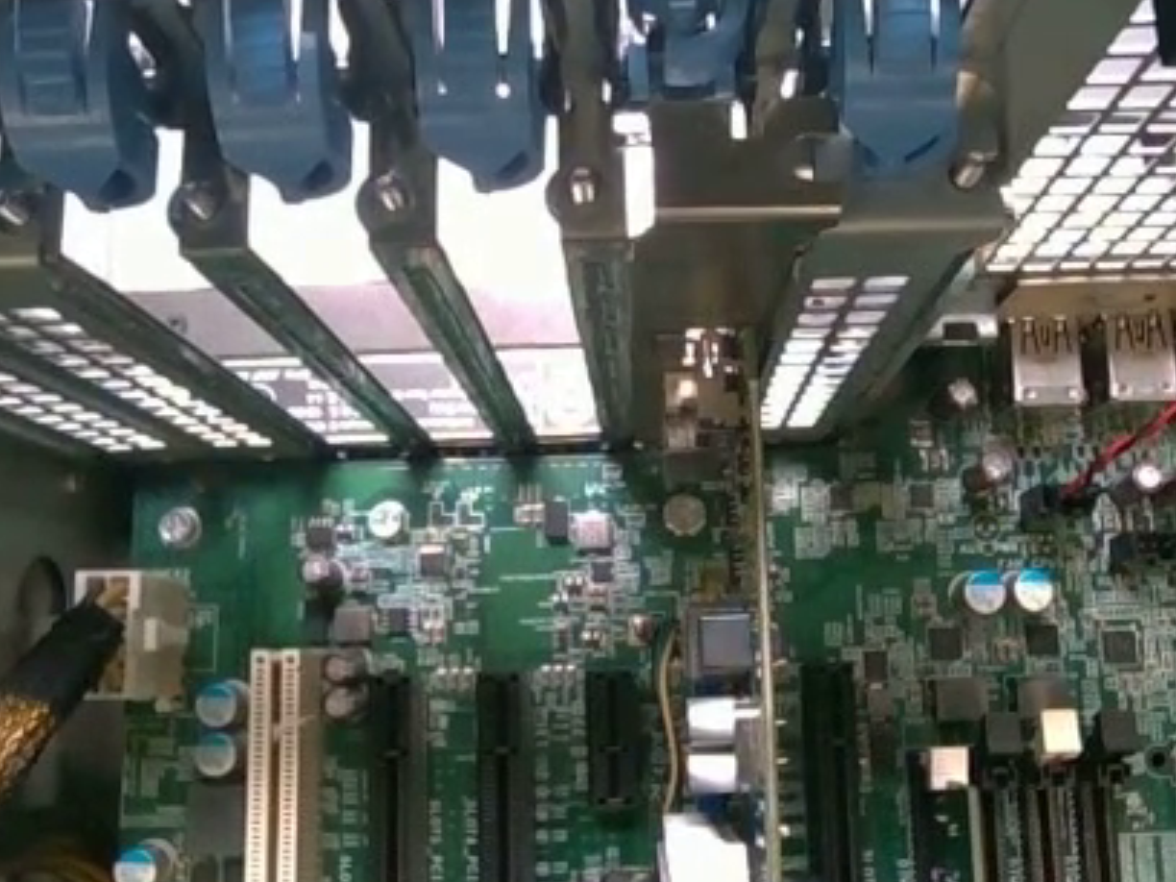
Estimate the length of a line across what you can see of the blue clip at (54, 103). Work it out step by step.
Real size ~ 1.4 cm
Edge pixels: (0, 114), (145, 85)
Apparent size = sqrt((145 - 0)**2 + (114 - 85)**2) = 148 px
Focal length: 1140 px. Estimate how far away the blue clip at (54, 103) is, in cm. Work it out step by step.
Depth = focal length * real size / apparent size = 1140 * 1.4 / 148 = 10.8 cm
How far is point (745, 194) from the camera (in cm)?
11.8
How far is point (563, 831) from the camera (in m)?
0.213
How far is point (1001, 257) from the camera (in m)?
0.187
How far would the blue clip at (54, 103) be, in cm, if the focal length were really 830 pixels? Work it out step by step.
Depth = focal length * real size / apparent size = 830 * 1.4 / 148 = 7.9 cm
